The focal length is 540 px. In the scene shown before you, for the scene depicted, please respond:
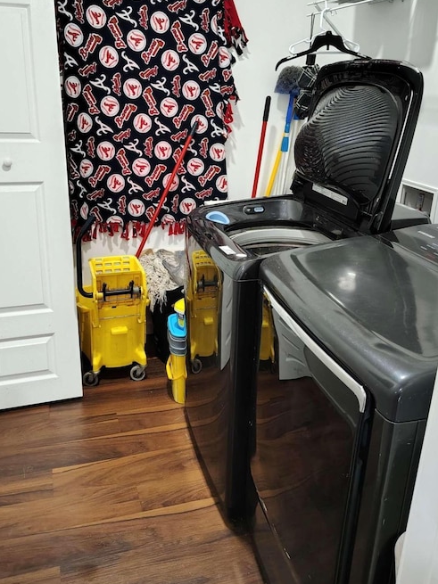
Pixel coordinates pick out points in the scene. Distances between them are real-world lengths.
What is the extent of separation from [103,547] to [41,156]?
5.11 ft

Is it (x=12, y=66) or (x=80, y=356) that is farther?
(x=80, y=356)

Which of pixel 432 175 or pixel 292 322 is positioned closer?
pixel 292 322

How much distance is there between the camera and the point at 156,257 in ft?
9.79

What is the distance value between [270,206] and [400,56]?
85cm

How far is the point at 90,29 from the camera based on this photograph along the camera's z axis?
2551 millimetres

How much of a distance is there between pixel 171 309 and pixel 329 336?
179cm

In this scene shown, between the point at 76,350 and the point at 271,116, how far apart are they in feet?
5.53

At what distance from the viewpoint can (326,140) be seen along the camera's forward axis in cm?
175

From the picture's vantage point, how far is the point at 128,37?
2629mm

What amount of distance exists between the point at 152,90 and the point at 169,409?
1628 mm

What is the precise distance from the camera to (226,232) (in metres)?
1.89

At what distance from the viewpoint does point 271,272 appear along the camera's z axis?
4.58ft

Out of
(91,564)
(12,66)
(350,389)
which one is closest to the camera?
(350,389)

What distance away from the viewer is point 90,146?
2718 mm

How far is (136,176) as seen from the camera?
2.86m

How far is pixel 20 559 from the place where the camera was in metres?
1.77

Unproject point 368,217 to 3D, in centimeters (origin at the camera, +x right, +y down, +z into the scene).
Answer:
(45, -23, 162)

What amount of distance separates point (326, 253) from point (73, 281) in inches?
57.2

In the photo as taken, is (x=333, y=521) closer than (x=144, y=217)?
Yes

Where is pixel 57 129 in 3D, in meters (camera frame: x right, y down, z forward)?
(-0.70, -0.71, 2.27)

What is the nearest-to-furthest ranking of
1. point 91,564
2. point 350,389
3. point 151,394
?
point 350,389, point 91,564, point 151,394

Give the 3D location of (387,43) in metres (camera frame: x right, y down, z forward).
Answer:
(0.71, -1.04, 2.22)
